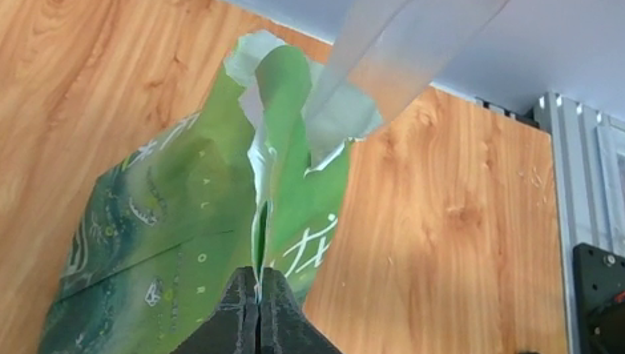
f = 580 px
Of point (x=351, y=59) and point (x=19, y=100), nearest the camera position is point (x=351, y=59).
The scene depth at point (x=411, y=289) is 51.8 centimetres.
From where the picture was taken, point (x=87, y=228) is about 33.3 centimetres away.
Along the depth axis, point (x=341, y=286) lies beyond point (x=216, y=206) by 24.2 centimetres.
